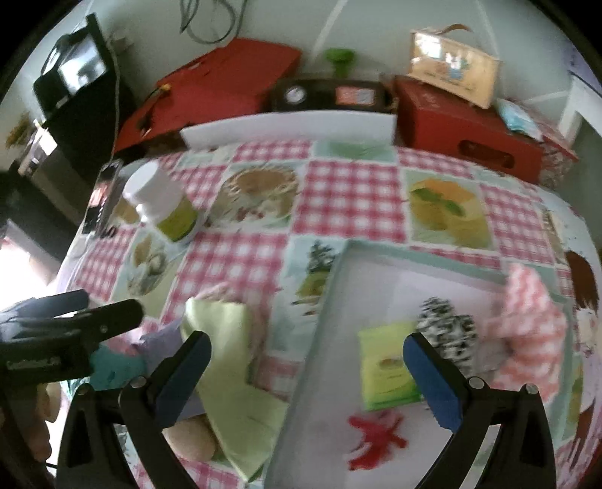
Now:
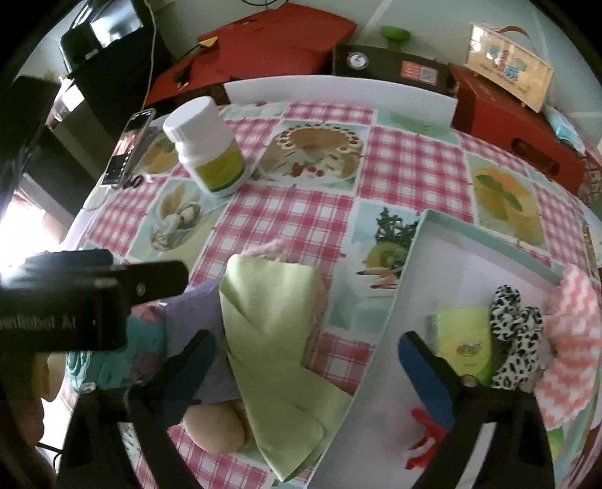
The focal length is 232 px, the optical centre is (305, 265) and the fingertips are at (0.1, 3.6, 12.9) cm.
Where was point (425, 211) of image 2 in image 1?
[347, 242]
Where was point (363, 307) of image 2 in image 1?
[298, 332]
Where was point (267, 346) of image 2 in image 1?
[219, 370]
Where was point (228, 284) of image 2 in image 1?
[187, 322]
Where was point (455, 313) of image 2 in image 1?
[378, 331]
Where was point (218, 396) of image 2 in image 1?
[189, 412]
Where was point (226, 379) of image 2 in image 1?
[194, 398]
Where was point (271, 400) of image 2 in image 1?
[230, 414]
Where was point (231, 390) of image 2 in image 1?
[198, 407]
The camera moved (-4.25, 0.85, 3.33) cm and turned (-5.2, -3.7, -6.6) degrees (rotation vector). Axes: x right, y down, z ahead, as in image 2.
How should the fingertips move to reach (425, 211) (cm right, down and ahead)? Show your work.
Match in image 1: (347, 242)
Lens distortion: too large to triangulate
Estimated depth ≈ 15.6 cm
Right of the camera ≈ 9.2 cm
Down from the camera ≈ -4.1 cm
Offset = (right, down, depth) - fingertips = (9.2, -4.1, 15.6) - (0.1, 3.6, 12.9) = (9.1, -7.7, 2.7) cm
If I closed now, would that point be between the fingertips? no
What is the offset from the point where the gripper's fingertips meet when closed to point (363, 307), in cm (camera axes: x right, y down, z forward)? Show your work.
Match in image 1: (298, 332)
Lens distortion: small
Without the rotation = (298, 332) rotated by (5.2, 3.7, 6.6) degrees = (307, 309)
Disparity in x = 307 - 363 = -56 px
Pixels from centre = 307 - 305 = 2 px
Depth = (focal length × move right - pixels from centre × move ahead) / disparity = (232 × (-4.25) - 2 × 3.33) / (-56) = (-986 - 6.66) / (-56) = -992.66 / (-56) = 17.7 cm
Right of the camera ≈ 4.6 cm
Down from the camera ≈ 3.3 cm
Offset = (right, down, depth) - fingertips = (4.6, 3.3, 17.7) - (0.1, 3.6, 12.9) = (4.5, -0.3, 4.8) cm
If I closed now, would that point be between the fingertips? no
